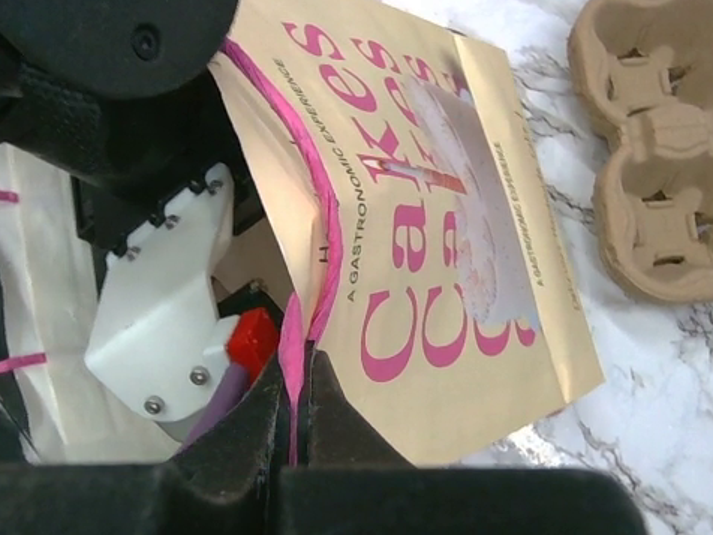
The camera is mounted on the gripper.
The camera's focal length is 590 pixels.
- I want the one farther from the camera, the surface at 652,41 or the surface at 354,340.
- The surface at 652,41
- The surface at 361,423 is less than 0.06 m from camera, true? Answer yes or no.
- No
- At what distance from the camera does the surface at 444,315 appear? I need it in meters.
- Around 0.206 m
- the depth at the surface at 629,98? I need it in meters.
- Around 0.433 m
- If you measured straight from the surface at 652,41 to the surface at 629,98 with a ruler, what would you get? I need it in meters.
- Around 0.043 m
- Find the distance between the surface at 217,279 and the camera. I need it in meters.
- Around 0.184 m
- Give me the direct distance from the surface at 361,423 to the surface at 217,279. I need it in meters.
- Around 0.101 m
